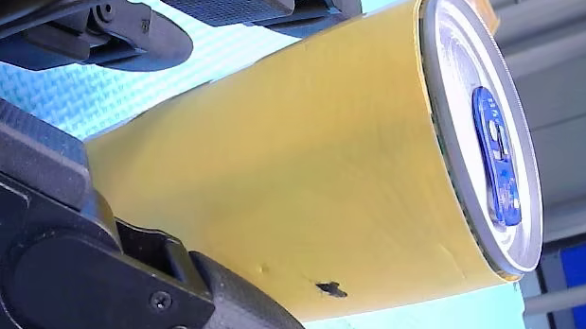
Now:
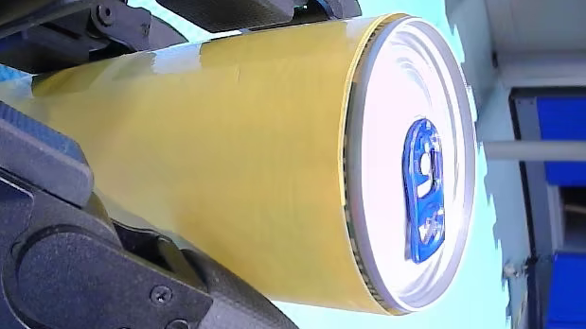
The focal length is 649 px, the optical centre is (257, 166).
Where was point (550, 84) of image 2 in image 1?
[572, 233]
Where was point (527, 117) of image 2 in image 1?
[552, 271]
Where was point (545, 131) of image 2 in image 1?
[571, 281]
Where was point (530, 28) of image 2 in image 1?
[548, 181]
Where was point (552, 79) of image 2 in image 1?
[573, 228]
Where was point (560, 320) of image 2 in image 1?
out of view
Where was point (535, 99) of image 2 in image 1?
[558, 252]
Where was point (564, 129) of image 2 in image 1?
out of view
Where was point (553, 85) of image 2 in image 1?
[575, 234]
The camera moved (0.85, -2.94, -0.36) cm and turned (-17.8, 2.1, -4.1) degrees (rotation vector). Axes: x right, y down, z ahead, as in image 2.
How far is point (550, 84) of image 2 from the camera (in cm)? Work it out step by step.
Match in image 1: (572, 233)
Lens distortion: too large to triangulate
Depth by eye ≈ 242.3 cm
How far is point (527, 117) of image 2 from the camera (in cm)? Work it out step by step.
Match in image 1: (552, 271)
Lens distortion: too large to triangulate
Depth by eye ≈ 260.3 cm
